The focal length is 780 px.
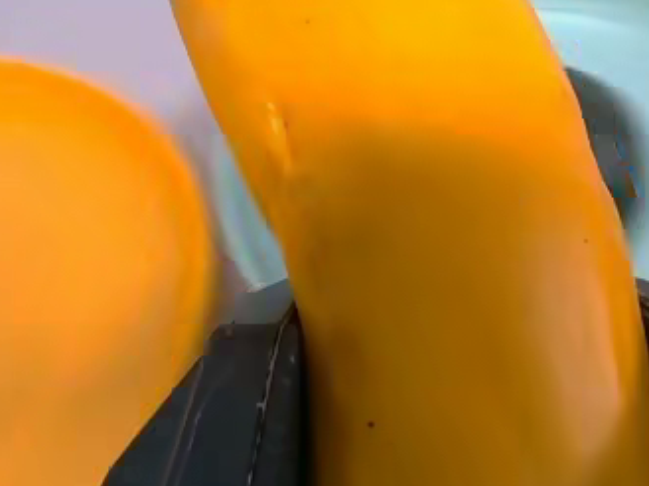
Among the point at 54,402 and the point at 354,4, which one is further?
the point at 54,402

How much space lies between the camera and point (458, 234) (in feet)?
0.234

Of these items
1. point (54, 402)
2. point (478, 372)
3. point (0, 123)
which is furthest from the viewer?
point (0, 123)

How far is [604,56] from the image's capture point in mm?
254

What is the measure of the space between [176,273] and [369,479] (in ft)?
0.443

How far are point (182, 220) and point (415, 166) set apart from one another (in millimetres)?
140

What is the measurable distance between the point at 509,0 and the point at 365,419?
0.160 feet

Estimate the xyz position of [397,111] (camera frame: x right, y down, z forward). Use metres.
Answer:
(0.007, -0.013, 0.075)

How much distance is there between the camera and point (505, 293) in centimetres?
7.0

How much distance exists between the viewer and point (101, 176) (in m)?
0.230

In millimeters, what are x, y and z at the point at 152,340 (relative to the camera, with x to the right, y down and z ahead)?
(-40, 23, 186)

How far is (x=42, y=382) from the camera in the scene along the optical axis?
0.184 meters

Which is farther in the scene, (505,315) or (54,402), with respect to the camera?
(54,402)

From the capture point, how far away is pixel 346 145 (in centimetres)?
7.5

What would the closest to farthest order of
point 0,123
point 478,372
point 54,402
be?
point 478,372
point 54,402
point 0,123

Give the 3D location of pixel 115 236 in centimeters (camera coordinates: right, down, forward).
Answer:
(-5.5, -0.2, 21.3)

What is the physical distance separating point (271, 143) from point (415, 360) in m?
0.026

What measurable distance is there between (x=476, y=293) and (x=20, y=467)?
0.132m

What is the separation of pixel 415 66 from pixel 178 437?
41 millimetres

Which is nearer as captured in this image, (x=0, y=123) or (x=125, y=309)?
(x=125, y=309)

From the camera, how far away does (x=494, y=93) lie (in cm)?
7.7

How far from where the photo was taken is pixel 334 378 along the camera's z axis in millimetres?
74

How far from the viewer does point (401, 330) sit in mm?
71
